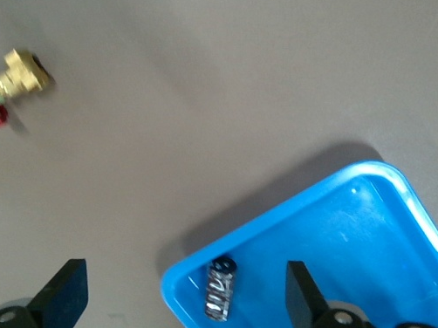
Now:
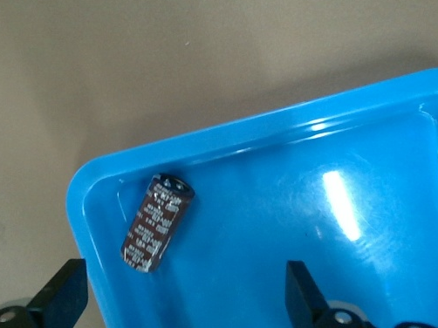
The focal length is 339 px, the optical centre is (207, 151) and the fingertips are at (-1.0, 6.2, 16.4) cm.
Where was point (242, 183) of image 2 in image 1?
[264, 249]
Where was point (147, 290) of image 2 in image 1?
out of view
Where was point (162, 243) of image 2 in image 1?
[228, 302]
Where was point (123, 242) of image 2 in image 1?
[204, 307]
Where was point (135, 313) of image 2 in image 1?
out of view
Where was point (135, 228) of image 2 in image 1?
[208, 297]
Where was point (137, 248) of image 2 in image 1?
[213, 309]
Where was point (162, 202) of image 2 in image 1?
[220, 280]
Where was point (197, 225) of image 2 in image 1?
[245, 281]
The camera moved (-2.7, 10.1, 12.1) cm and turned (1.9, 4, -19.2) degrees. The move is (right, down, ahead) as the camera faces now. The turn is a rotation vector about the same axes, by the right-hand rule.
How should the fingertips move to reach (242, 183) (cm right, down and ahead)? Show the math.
Same point in image 1: (264, 249)
Lens distortion: small
With the camera's turn undone = (264, 249) rotated by (-1.9, -4, 19.2) degrees = (204, 270)
Disparity in y = 270 - 183 = 87 px
Pixels from centre = 270 - 151 = 119 px
Depth = (focal length * move down - pixels from centre * move ahead) / disparity = (339 * 10.1 - 119 * 12.1) / 87 = (3423.9 - 1439.9) / 87 = 1984 / 87 = 22.8 cm
Right of the camera = (x - centre x) * depth / focal length = (242 - 207) * 22.8 / 339 = 2.4 cm
Down from the camera = (y - centre y) * depth / focal length = (183 - 151) * 22.8 / 339 = 2.2 cm
From the fingertips = (right, down, depth) - fingertips = (2.4, 2.2, 22.8) - (-1.0, 6.2, 16.4) = (3.4, -4.0, 6.4) cm
If I closed now, would that point be between the fingertips? no
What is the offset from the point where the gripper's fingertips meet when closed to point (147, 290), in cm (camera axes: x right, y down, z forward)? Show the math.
Same point in image 1: out of view, so can't triangulate
Estimated depth: about 24.8 cm
Right of the camera = (x - centre x) * depth / focal length = (147 - 207) * 24.8 / 339 = -4.4 cm
Down from the camera = (y - centre y) * depth / focal length = (290 - 151) * 24.8 / 339 = 10.2 cm
From the fingertips = (right, down, depth) - fingertips = (-4.4, 10.2, 24.8) - (-1.0, 6.2, 16.4) = (-3.4, 4.0, 8.4) cm
If I closed now, would that point be between the fingertips? no
